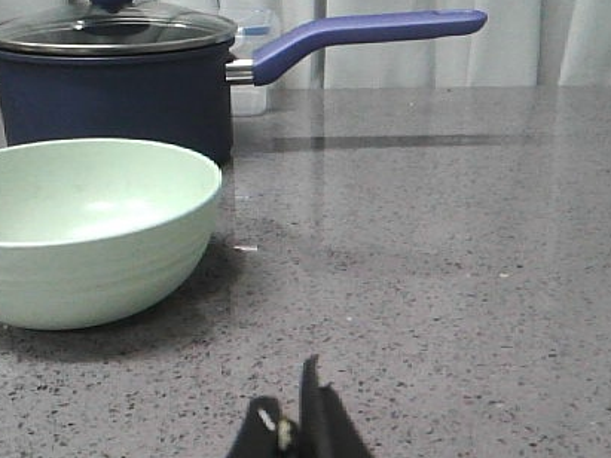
[request] The spot at pixel 290,241 or the spot at pixel 418,455: which one is farther away from the camera?
[reply] The spot at pixel 290,241
[request] Would you say the spot at pixel 364,417 or the spot at pixel 452,219 is farther from the camera?
[reply] The spot at pixel 452,219
[request] Depth estimate for the spot at pixel 485,73, please.
[reply] 723 mm
[request] nearer the camera? the spot at pixel 188,448 or the spot at pixel 100,356
[reply] The spot at pixel 188,448
[request] I'm wondering how far the spot at pixel 188,448 is from the spot at pixel 364,417.
[reply] 61 mm
[request] The spot at pixel 485,73 to the spot at pixel 290,241, how far?
[reply] 413 mm
